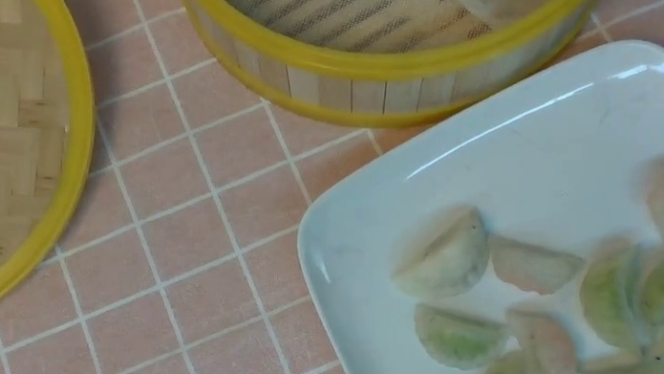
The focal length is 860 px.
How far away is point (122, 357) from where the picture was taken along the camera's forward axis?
0.458 meters

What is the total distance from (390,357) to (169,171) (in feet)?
0.539

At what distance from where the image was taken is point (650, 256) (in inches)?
18.26

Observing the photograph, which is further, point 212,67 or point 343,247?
point 212,67

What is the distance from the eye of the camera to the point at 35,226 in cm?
47.5

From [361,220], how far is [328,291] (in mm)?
44

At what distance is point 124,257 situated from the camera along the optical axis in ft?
1.565

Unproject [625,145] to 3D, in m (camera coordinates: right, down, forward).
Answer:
(0.157, -0.021, 0.487)

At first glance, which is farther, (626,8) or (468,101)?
(626,8)

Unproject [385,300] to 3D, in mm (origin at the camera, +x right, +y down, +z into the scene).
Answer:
(28, 61, 460)

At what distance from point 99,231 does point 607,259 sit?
0.902 ft

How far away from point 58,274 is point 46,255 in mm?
13

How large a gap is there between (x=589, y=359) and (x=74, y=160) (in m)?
0.295

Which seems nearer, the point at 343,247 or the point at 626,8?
the point at 343,247

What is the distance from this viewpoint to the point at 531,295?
45.7 cm

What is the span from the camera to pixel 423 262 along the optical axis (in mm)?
454

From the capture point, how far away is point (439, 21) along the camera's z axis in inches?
19.38

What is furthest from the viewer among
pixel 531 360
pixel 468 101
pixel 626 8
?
pixel 626 8

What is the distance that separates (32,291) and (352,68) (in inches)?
8.50

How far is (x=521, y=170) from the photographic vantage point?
1.585ft

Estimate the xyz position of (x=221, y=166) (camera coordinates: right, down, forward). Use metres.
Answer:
(-0.064, -0.012, 0.495)

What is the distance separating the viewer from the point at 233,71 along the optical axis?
507mm

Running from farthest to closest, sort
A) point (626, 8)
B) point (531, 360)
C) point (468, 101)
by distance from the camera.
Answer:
1. point (626, 8)
2. point (468, 101)
3. point (531, 360)
